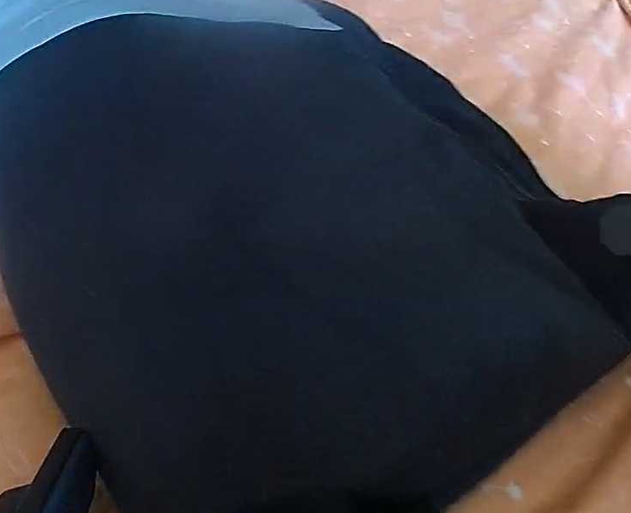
In this image, the depth of pixel column 112, row 190 is roughly 149 mm.
The straight-line distance between pixel column 625, row 225 and pixel column 225, row 417 is 191 mm.
The depth of pixel column 324, row 262 is 150 mm.
Between pixel column 225, row 417 and pixel column 126, row 33, the lens is nearest to pixel column 225, row 417.
